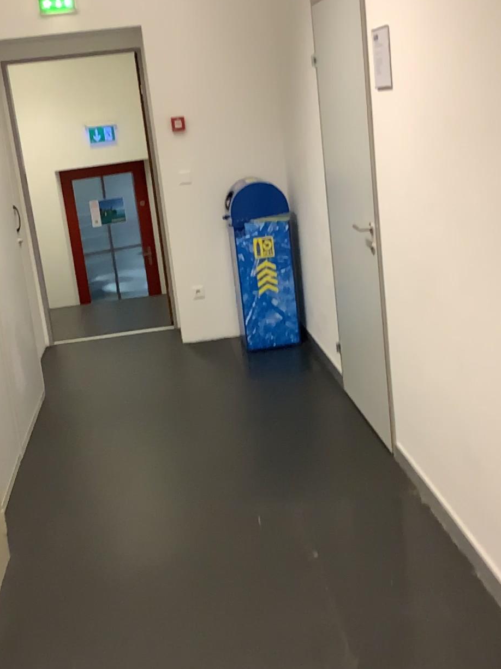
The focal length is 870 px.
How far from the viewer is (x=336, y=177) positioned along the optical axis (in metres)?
4.32

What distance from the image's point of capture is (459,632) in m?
2.61

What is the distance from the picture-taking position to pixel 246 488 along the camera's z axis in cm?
372

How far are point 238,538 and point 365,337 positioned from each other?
3.73 feet

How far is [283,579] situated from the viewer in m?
3.00

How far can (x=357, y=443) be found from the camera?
4112mm

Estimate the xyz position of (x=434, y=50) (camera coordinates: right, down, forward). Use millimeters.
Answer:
(553, -850, 2583)

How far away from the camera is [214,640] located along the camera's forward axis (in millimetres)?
2692

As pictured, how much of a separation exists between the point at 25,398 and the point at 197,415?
92 cm

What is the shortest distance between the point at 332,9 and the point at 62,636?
9.15 ft

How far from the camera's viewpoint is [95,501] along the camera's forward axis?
371cm

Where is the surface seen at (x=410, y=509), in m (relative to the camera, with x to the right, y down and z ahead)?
(0.62, 0.68, 3.40)

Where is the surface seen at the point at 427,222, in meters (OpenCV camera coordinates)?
(0.59, -0.37, 2.90)

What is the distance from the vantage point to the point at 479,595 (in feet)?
9.10

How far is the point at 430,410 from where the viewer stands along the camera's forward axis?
10.4 feet
